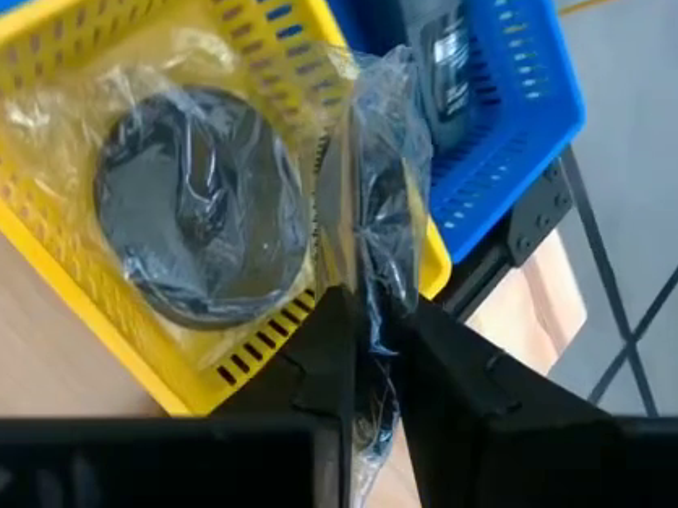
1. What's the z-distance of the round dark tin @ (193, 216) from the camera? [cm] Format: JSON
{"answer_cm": 19.4}
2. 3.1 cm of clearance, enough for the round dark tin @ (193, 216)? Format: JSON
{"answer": false}
